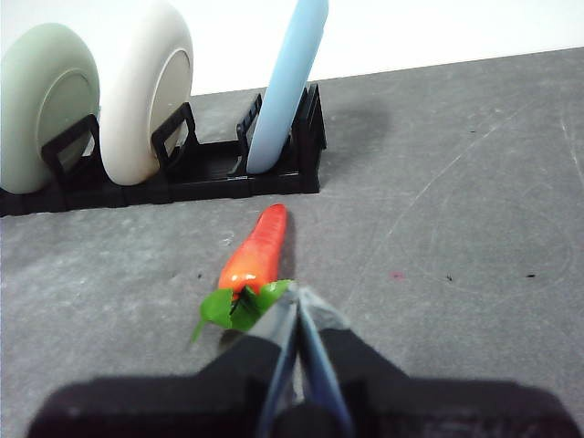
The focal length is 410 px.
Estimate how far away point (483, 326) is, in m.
0.257
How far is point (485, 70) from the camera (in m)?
0.641
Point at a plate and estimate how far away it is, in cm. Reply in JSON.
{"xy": [303, 36], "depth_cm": 33.2}
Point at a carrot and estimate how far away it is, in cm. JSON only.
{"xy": [252, 266], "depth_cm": 28.9}
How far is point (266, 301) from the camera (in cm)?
25.7
